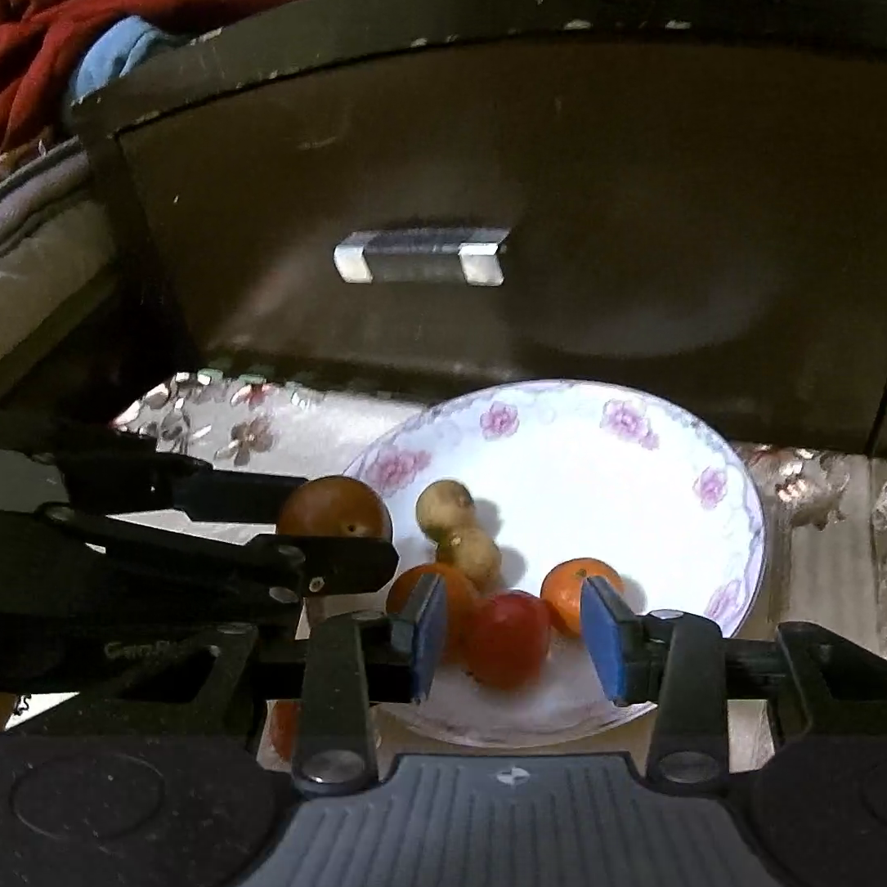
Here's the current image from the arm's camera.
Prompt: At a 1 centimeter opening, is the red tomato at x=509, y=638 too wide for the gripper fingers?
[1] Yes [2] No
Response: [1] Yes

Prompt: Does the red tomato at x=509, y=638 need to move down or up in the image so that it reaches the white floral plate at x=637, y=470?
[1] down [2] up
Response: [2] up

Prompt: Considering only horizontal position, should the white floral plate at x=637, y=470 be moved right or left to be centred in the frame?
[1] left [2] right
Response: [1] left

